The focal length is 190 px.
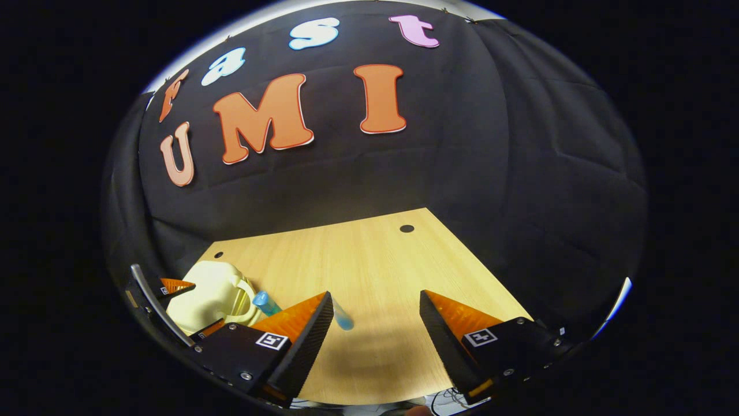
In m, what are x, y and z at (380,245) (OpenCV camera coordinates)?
(0.035, 0.117, 0.593)

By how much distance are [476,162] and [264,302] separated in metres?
0.834

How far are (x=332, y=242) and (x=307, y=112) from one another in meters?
0.508

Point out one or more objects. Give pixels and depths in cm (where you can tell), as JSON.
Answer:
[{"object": "suitcase", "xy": [208, 294]}, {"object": "bottle", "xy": [265, 301], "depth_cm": 26.8}, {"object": "tube", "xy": [342, 318], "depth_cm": 30.8}]

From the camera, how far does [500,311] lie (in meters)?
0.281

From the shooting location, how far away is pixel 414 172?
681mm

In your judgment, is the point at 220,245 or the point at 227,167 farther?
the point at 220,245

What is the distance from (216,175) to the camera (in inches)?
20.50

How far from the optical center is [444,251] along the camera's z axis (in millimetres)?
517

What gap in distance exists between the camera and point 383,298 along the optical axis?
15.60 inches

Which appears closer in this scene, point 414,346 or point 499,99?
point 414,346

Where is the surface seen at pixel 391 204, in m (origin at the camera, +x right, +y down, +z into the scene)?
(0.088, -0.040, 0.748)

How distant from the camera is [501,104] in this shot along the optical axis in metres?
0.423

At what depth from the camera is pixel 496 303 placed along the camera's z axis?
1.008 ft

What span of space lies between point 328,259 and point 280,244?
0.243m

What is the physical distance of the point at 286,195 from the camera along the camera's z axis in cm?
64.0

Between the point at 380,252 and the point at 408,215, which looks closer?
the point at 380,252

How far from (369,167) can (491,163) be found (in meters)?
0.473
